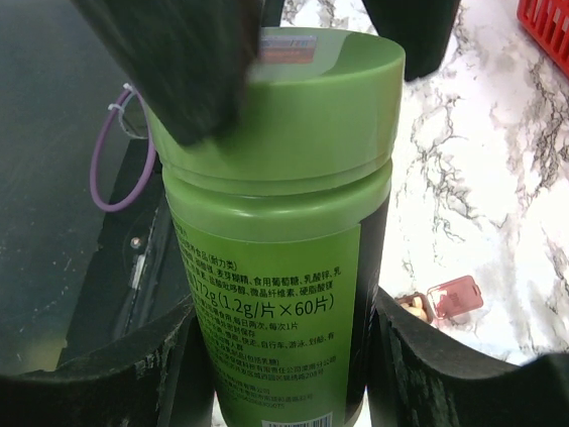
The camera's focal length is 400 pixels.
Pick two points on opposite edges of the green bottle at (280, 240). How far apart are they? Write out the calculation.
True span ≈ 4.4 cm
Edge pixels: (176, 228), (380, 252)
Span in the image = √((380 - 176)² + (252 - 228)²) = 205 px
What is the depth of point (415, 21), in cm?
11.3
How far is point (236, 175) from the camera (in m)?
0.064
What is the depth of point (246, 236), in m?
0.070
